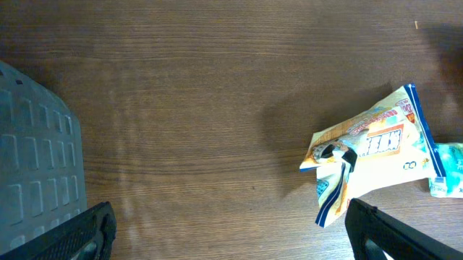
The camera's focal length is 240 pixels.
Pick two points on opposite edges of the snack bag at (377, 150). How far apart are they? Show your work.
Actual size ~ 16.9 cm
Edge pixels: (316, 176), (428, 129)
Size in the image = sqrt((428 - 316)**2 + (176 - 129)**2) = 121 px
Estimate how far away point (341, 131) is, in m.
0.29
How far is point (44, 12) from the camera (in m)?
0.33
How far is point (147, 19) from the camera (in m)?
0.34
